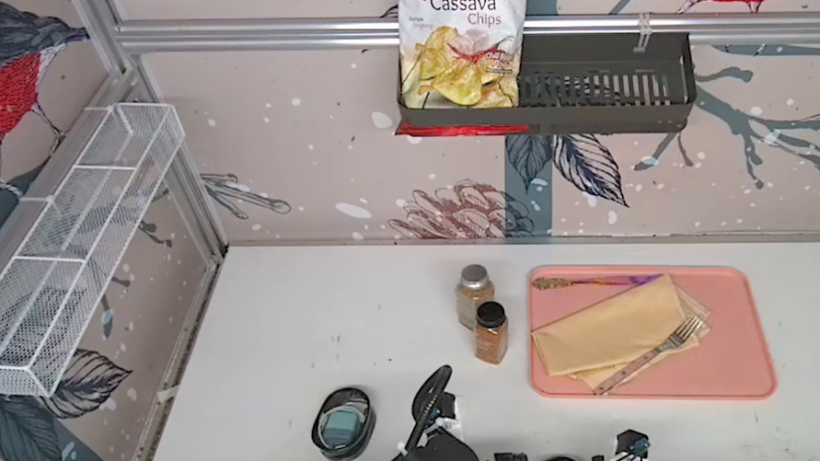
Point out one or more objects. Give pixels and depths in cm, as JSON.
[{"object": "teal charger plug", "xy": [340, 428], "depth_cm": 95.7}, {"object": "clear pouch black zipper", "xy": [343, 423], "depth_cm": 96.9}, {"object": "pink tray", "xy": [597, 330], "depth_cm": 109.2}, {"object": "pink handled fork", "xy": [687, 330], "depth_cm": 107.6}, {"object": "aluminium frame rail", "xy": [131, 31], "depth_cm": 93.9}, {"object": "shichimi spice jar", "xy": [476, 289], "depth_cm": 103.7}]
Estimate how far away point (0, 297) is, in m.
0.699
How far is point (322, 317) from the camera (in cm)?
112.1
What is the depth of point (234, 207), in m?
1.212
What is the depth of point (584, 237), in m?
1.262
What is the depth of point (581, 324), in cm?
109.9
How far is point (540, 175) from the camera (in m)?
1.172
